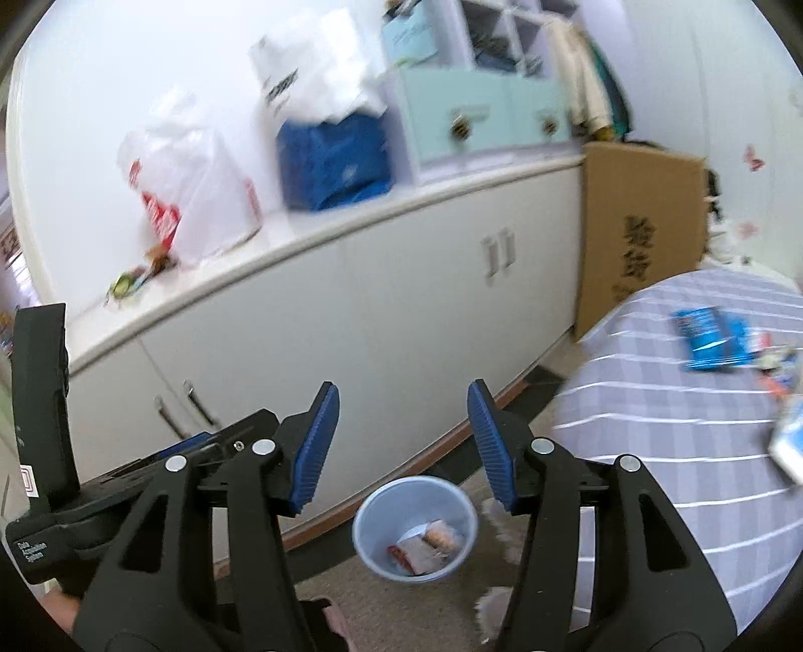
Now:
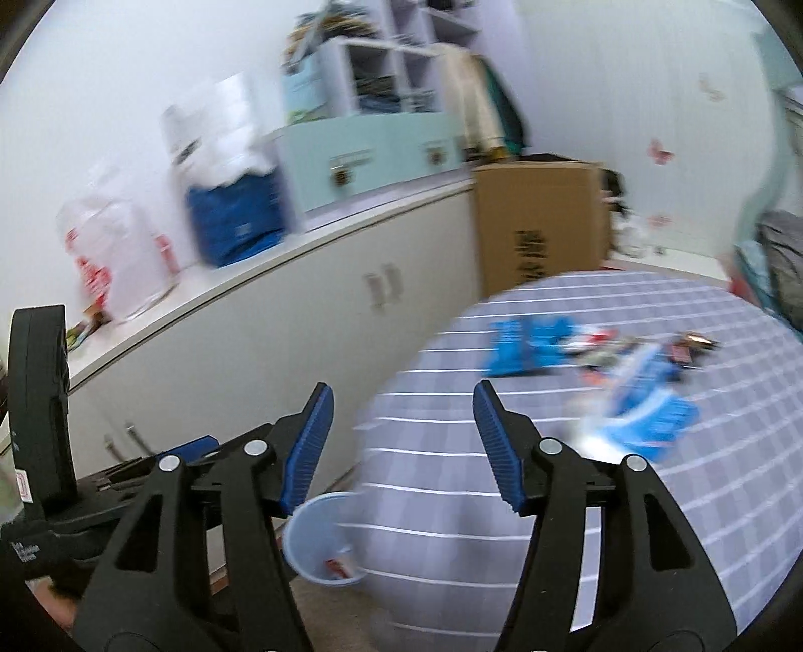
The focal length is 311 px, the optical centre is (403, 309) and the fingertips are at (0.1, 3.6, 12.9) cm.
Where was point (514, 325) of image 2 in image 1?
[706, 318]
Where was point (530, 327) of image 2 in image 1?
[725, 322]
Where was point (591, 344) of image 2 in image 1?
[761, 348]
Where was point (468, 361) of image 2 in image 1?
[663, 351]
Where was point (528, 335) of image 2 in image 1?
[726, 330]
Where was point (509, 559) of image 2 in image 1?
out of view
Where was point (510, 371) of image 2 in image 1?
[712, 367]
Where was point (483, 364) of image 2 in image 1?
[680, 356]
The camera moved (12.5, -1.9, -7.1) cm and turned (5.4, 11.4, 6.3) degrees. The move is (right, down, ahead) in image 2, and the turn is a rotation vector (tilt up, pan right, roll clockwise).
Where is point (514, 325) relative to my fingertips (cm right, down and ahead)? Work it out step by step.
Same point in image 1: (706, 318)
Lens distortion: too large to triangulate
Estimated depth ~ 30.1 cm
Right of the camera ~ 11.2 cm
Down from the camera ~ 1.7 cm
Offset = (right, down, depth) - fingertips = (11.2, 1.7, 30.1) - (0.1, 3.6, 12.9) = (11.1, -1.9, 17.2) cm
If I closed now, would that point be between the fingertips? no
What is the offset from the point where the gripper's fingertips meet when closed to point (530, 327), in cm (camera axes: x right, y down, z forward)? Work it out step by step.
Same point in image 1: (725, 322)
Lens distortion: too large to triangulate
Estimated depth ~ 28.8 cm
Right of the camera ~ 12.5 cm
Down from the camera ~ 1.8 cm
Offset = (right, down, depth) - fingertips = (12.5, 1.8, 28.8) - (0.1, 3.6, 12.9) = (12.4, -1.8, 15.9) cm
If I closed now, would that point be between the fingertips? no
